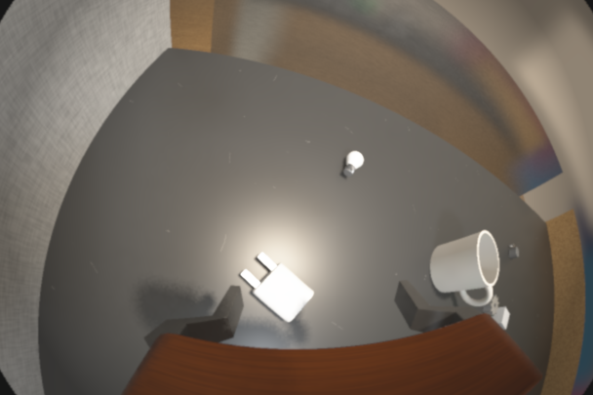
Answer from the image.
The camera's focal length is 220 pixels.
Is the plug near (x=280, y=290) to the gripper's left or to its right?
left
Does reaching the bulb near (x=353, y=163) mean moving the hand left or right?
right
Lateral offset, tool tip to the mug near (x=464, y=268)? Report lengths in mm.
right by 191 millimeters
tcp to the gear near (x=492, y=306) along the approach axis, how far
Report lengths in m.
approx. 0.11 meters
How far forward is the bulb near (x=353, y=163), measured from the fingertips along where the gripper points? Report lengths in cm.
approx. 18 centimeters
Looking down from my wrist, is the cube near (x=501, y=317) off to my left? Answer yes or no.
no
